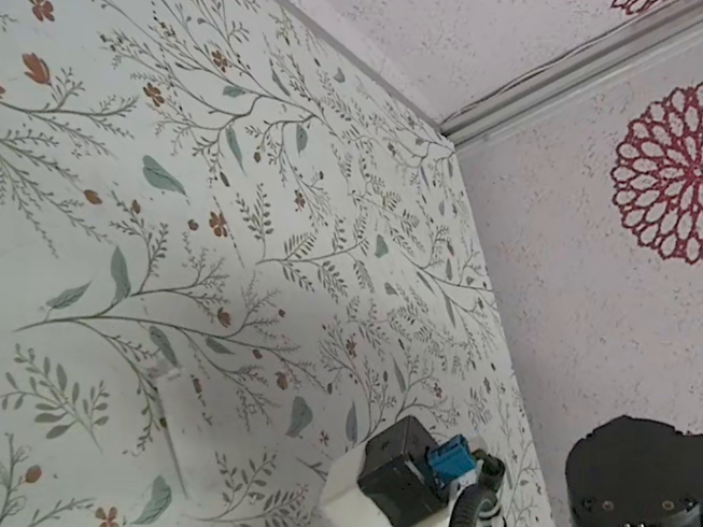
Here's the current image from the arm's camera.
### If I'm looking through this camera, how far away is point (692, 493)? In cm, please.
Around 25.2cm.

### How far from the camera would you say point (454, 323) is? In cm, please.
Around 74.1cm.

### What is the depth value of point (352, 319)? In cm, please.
Around 57.2cm.

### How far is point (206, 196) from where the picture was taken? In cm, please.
Around 47.5cm.

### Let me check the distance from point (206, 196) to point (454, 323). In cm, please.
Around 34.4cm.

